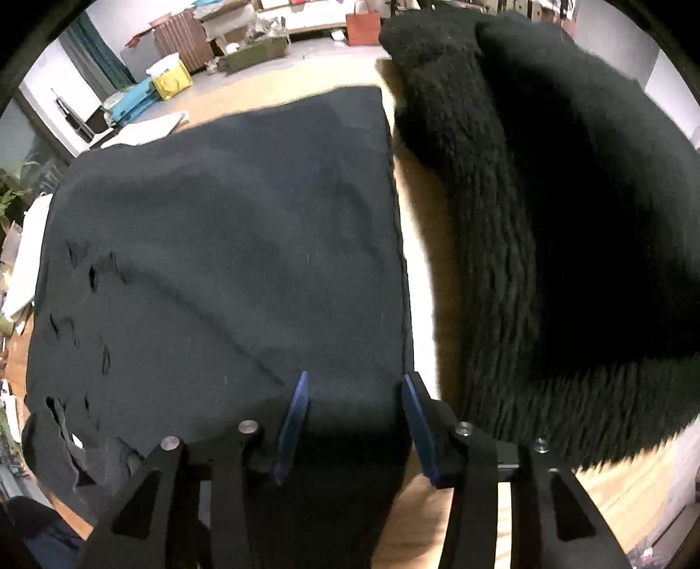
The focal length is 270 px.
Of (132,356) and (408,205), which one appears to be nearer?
(132,356)

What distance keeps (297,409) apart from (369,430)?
0.036 m

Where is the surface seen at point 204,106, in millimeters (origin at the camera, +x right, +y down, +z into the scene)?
(-154, -204, 198)

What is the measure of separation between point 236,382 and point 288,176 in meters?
0.109

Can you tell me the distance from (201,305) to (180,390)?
1.68 inches

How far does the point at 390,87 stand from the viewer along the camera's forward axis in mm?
200

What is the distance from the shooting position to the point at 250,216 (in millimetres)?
124

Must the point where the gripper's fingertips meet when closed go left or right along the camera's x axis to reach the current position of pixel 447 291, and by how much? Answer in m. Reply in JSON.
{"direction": "right", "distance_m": 0.052}

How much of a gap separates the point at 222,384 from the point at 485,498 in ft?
0.361

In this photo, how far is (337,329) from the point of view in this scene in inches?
4.60

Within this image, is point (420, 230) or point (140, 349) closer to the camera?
point (140, 349)

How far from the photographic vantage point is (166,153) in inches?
5.40

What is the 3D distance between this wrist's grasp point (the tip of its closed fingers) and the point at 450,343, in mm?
53

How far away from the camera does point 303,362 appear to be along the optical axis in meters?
0.113

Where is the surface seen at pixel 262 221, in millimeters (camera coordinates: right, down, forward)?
(-43, -39, 124)

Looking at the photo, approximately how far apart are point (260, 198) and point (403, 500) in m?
0.169

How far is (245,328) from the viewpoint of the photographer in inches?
4.49

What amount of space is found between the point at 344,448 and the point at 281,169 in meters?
0.145

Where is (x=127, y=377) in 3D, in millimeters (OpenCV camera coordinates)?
(-119, 42, 104)

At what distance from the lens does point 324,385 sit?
0.363ft

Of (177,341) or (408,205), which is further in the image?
(408,205)

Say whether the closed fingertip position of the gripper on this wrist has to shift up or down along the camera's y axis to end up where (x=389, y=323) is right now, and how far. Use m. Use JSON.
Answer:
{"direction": "up", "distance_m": 0.026}

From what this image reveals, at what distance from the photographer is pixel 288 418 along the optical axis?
0.260ft

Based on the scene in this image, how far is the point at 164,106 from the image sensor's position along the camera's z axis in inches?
8.16

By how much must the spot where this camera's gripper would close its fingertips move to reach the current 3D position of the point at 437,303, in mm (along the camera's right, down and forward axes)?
(45, -35, 8)
